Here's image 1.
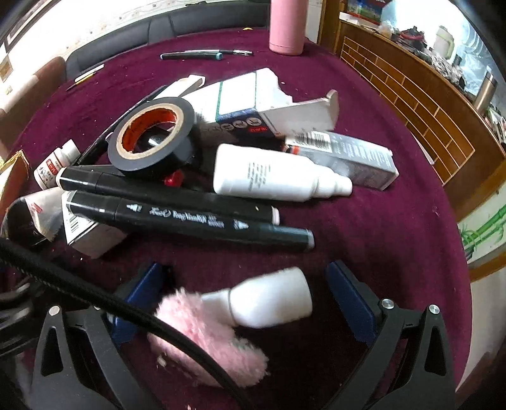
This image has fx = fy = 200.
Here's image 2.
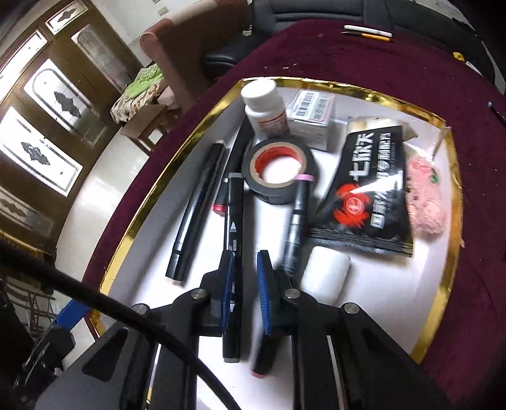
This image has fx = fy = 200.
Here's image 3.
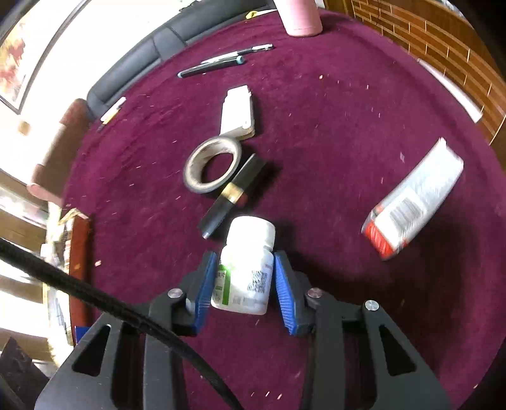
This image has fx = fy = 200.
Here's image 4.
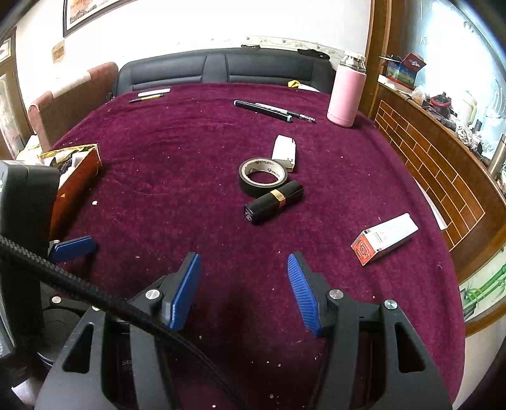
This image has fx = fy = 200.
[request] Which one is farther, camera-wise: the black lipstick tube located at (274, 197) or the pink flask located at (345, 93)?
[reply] It's the pink flask.
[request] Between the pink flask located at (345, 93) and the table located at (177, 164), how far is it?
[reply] Around 36.2 centimeters, point to point.
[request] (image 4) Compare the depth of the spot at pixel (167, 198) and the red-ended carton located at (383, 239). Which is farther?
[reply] the spot at pixel (167, 198)
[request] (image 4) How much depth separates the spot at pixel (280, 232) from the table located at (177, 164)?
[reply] Around 7.0 centimeters, I think.
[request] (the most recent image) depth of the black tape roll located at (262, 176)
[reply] The camera is 24.4 centimeters from the black tape roll located at (262, 176).
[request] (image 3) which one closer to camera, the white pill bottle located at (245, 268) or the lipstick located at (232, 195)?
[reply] The white pill bottle is closer to the camera.
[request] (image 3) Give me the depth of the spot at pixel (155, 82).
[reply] 37.4 centimeters from the camera.
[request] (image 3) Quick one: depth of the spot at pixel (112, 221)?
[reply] 23.5 centimeters.
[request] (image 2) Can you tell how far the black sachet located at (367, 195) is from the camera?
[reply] That's 10.8 centimeters.
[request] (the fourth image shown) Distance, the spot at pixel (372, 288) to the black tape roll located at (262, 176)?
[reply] It comes to 18.4 centimeters.
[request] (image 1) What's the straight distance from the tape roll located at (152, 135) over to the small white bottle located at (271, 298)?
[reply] Just about 12.2 centimeters.
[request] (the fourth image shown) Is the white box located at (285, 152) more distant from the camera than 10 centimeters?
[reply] yes
